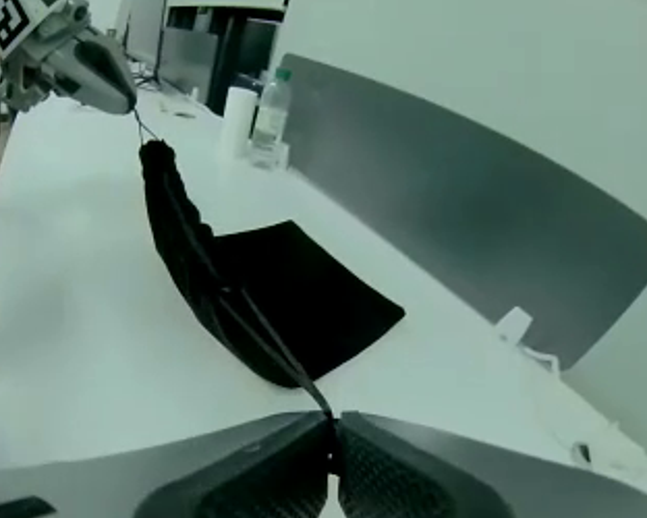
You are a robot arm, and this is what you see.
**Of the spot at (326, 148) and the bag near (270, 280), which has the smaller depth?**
bag near (270, 280)

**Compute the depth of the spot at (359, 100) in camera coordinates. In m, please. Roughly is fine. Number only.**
0.54

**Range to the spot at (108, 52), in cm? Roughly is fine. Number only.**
28

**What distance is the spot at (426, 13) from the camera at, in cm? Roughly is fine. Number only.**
65

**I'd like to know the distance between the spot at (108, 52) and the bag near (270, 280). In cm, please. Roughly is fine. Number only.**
34

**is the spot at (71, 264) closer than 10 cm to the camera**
no

